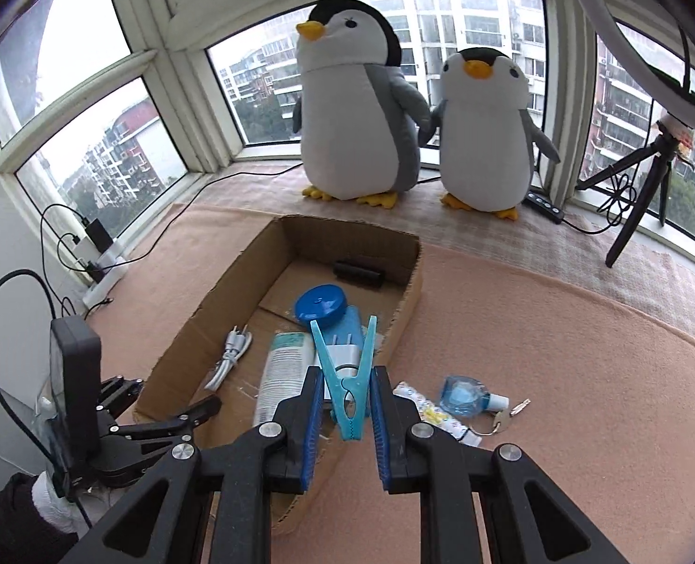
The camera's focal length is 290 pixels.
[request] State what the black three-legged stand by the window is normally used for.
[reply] Holding equipment steady.
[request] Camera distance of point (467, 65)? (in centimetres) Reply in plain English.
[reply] It's about 22.3 centimetres away.
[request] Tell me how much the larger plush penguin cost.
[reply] Can't tell from the photo.
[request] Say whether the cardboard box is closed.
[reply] No, the cardboard box is open.
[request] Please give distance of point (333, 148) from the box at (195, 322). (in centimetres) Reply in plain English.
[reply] It comes to 27.2 centimetres.
